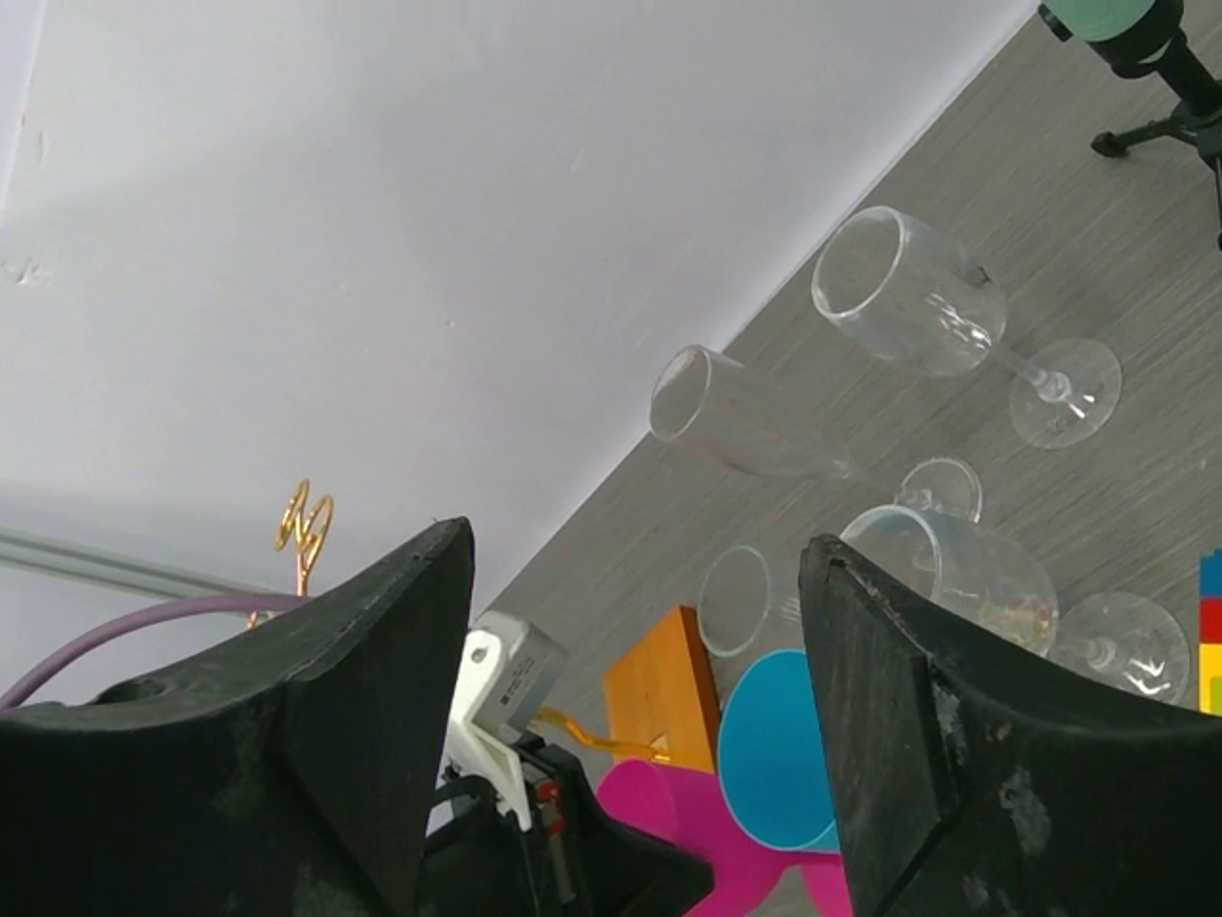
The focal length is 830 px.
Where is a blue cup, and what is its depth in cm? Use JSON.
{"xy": [770, 740], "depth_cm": 39.0}
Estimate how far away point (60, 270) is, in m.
0.682
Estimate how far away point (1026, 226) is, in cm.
54.4
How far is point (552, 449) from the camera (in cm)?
91.0
